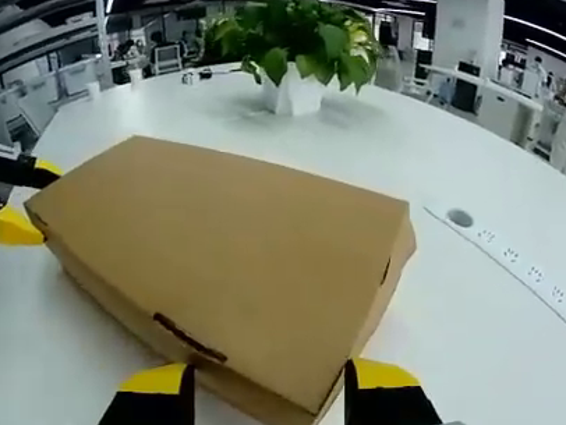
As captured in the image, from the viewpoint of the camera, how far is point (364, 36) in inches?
20.41

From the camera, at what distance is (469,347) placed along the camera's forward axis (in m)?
0.19

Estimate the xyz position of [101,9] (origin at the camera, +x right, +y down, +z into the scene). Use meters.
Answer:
(-1.215, -1.460, 1.377)

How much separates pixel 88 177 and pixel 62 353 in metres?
0.16

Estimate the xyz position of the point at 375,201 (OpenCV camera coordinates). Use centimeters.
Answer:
(5.9, -0.8, 18.1)

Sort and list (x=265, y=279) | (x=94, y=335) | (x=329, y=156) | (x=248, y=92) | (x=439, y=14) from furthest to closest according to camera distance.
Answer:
(x=439, y=14) → (x=248, y=92) → (x=329, y=156) → (x=94, y=335) → (x=265, y=279)

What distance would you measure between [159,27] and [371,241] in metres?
7.01

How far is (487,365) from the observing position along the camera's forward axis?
17.2 cm

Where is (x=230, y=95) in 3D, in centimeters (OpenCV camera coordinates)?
(-15.6, -36.3, 84.5)

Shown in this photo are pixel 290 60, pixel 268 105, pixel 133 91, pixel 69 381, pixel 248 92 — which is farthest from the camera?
pixel 133 91

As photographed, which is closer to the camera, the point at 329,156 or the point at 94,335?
the point at 94,335

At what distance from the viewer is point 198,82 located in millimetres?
1070

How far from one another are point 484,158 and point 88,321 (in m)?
0.72

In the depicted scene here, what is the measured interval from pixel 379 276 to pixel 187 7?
7161mm

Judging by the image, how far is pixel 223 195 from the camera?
0.19m

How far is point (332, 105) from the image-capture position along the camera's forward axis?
2.441ft

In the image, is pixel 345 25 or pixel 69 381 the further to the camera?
pixel 345 25

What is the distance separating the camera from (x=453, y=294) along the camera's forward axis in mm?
236

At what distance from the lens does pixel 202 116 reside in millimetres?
663

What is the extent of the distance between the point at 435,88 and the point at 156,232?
473.8cm

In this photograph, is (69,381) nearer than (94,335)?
Yes

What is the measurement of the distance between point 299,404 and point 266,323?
37 mm

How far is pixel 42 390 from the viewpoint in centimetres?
14.1
